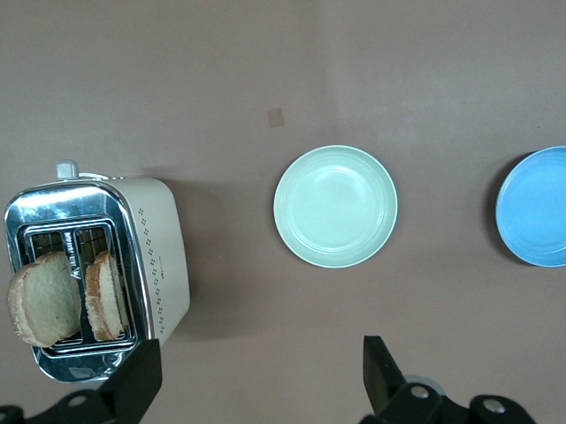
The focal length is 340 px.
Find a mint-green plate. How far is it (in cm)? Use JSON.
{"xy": [334, 205], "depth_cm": 56.6}
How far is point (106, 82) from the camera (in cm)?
54.8
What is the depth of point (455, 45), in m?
0.538
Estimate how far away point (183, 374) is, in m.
0.615
